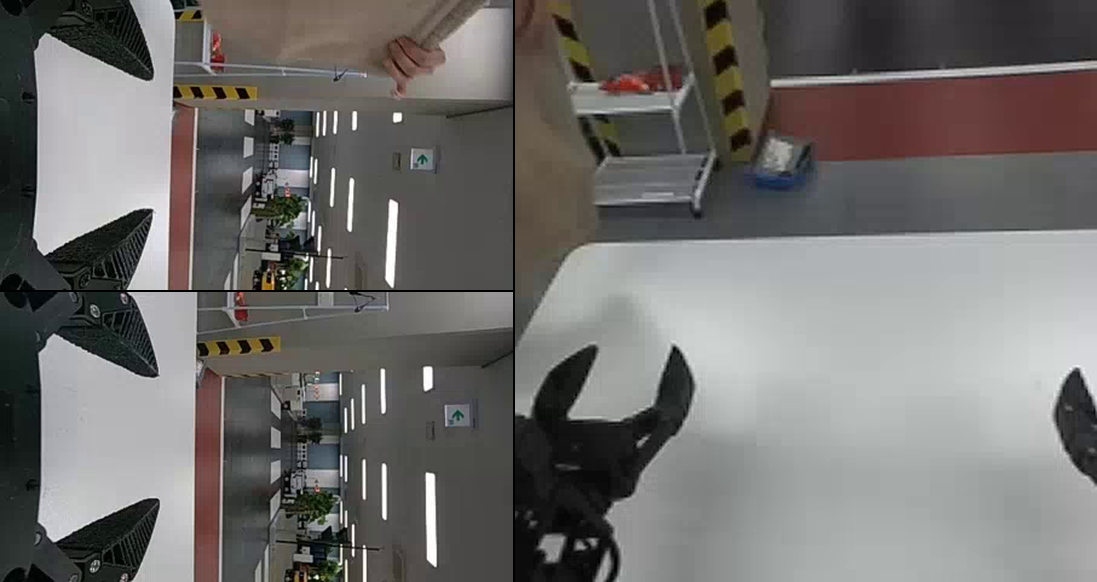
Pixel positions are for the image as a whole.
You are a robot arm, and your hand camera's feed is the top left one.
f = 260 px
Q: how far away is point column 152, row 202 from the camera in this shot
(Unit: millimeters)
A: 477 millimeters
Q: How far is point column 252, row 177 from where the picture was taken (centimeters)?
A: 847.5 centimeters
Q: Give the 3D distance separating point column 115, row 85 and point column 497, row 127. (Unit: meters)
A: 2.702 meters
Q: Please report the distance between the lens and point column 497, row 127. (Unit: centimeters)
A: 205.4 centimeters
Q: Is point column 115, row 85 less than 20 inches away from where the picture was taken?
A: Yes
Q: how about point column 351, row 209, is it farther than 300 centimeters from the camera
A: Yes
